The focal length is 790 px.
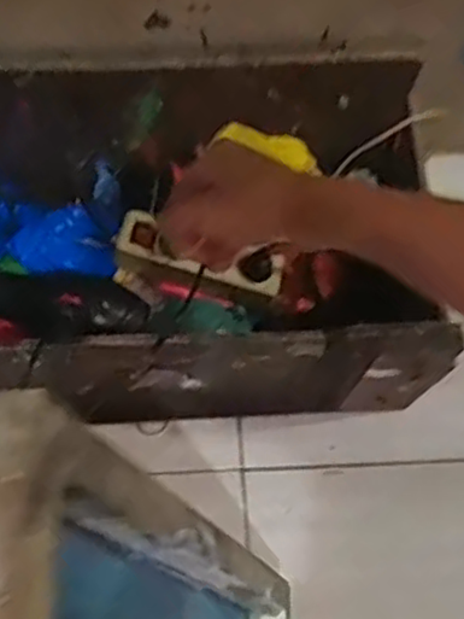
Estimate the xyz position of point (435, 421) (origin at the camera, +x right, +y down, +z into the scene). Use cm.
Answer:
(22.6, 12.5, 88.7)

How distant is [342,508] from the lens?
0.878 metres

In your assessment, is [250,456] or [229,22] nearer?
[229,22]

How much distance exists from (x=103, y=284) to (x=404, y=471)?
394mm

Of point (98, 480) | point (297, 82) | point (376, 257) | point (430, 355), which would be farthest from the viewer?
point (297, 82)

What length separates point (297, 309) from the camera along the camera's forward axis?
851 millimetres

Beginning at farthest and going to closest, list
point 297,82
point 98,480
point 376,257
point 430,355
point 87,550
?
point 297,82 > point 430,355 > point 376,257 > point 87,550 > point 98,480

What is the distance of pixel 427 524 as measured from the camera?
2.889 ft

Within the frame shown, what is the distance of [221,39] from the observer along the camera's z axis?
0.780m

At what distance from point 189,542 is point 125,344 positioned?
242mm

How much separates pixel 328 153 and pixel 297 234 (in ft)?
1.453

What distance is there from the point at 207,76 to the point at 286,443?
0.402 meters

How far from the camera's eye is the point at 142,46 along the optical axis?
774 millimetres

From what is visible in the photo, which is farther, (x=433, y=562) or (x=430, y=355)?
(x=433, y=562)

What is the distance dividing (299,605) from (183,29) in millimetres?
604

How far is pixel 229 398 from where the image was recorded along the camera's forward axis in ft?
2.857

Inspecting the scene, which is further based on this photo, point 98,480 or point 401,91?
point 401,91

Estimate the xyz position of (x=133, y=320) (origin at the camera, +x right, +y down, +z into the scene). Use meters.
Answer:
(-0.100, 0.011, 0.789)

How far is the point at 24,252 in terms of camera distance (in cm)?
87.3

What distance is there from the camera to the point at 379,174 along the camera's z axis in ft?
3.003

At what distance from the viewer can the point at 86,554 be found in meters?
0.414

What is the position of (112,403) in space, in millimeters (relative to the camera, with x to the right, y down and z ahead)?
(-136, 107, 886)

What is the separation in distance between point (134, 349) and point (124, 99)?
0.962 ft
